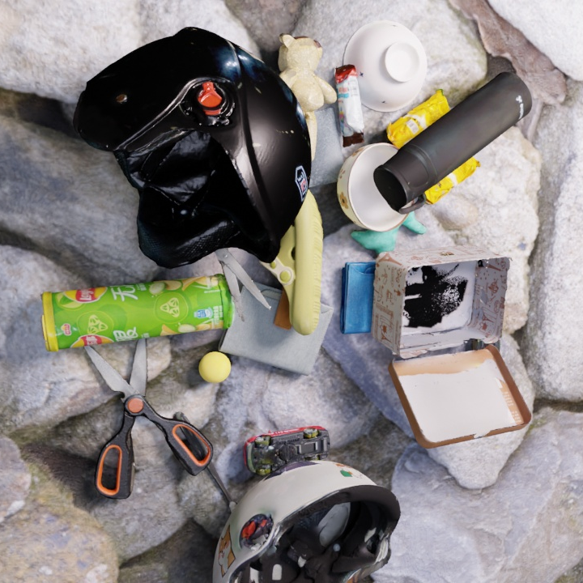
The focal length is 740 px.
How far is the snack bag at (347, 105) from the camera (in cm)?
96.1
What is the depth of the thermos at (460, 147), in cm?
97.5
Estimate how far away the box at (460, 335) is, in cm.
100.5
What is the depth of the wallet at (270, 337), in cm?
98.8
